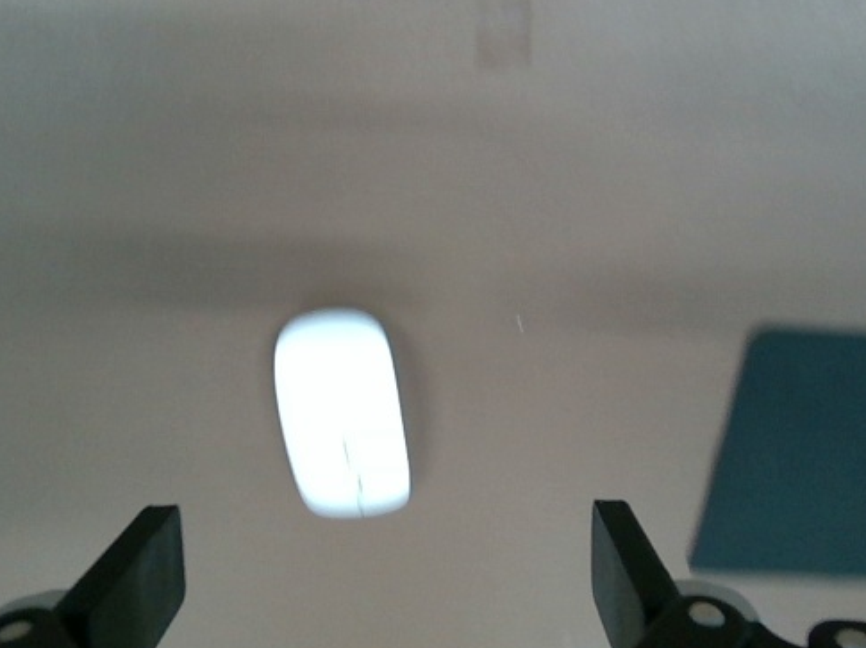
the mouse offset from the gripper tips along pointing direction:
6.5 in
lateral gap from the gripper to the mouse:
1.5 in to the left
